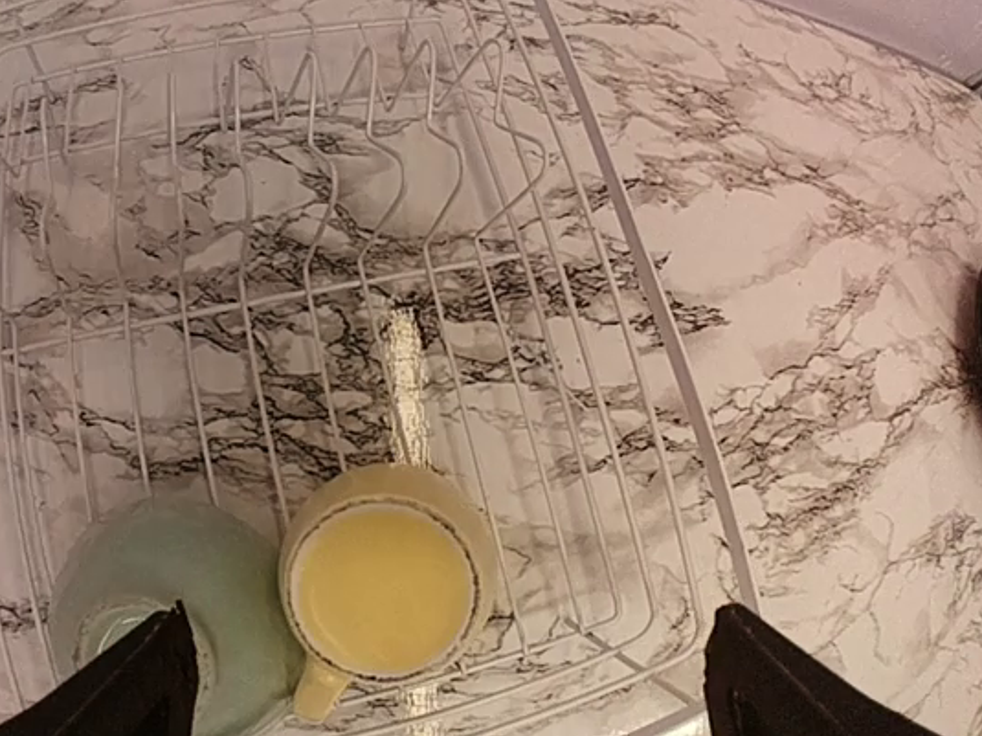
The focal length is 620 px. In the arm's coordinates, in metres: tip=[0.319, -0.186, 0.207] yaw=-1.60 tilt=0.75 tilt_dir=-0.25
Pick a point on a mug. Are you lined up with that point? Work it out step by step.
Mug: pixel (388, 555)
Going straight down, the gripper lands at: (396, 596)
Gap right in the image ≈ -0.002 m
Gap up in the image ≈ 0.012 m
Image right, in the arm's axes = (cos(yaw), sin(yaw)) = (cos(-1.60), sin(-1.60)) = (-0.029, -1.000)
Image up, in the arm's axes = (-sin(yaw), cos(yaw)) = (1.000, -0.029)
Move = gap right · image right + gap up · image up = -0.002 · (-0.029, -1.000) + 0.012 · (1.000, -0.029) = (0.012, 0.002) m
Target = tip + move = (0.319, -0.186) + (0.012, 0.002) = (0.331, -0.184) m
Distance to move = √(0.012² + 0.002²) = 0.012 m
Lined up (within 0.02 m)? 0.012 < 0.02, so yes
